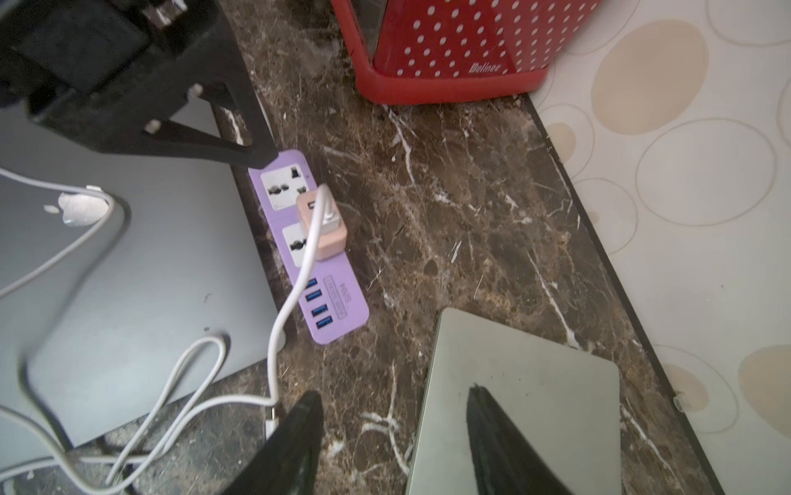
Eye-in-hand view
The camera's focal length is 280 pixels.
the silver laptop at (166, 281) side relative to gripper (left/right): left
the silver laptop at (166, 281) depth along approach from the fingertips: 115 mm
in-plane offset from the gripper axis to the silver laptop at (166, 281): left by 177 mm and down by 30 mm
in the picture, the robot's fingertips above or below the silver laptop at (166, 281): below
